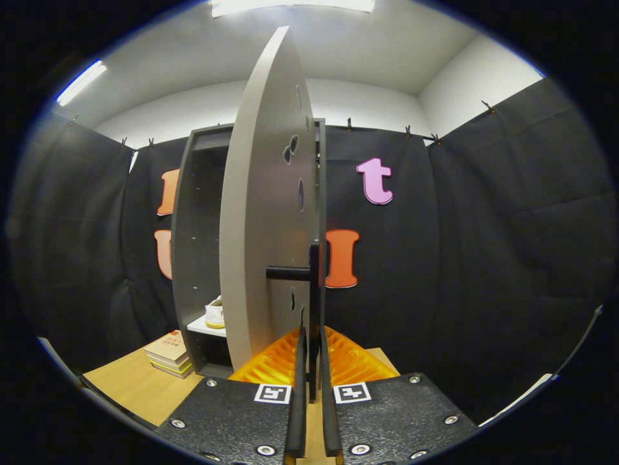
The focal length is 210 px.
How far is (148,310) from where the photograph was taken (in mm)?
749

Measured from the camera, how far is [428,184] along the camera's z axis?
0.98 meters

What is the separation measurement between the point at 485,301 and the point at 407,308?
0.41 meters

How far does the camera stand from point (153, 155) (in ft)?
2.90

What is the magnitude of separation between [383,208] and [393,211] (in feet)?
0.18

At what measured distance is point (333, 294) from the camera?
905 millimetres

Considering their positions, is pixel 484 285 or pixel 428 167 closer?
pixel 484 285

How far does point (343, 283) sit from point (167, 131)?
145.7 centimetres

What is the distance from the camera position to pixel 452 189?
3.007 ft

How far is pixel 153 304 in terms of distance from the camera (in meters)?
0.76

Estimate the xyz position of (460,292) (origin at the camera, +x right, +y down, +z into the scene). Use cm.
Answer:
(75.3, 33.2, 81.9)

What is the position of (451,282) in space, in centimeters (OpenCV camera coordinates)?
(72.4, 28.4, 87.6)

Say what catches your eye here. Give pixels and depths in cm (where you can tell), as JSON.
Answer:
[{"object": "wooden table", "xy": [140, 388]}, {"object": "black handle", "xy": [314, 278]}, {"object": "yellowish sole", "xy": [215, 325], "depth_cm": 25.9}, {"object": "grey shoe cabinet", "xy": [194, 214]}]

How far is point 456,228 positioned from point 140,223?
5.255 feet

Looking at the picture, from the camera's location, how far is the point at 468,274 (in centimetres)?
79.8

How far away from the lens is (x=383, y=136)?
3.446 feet
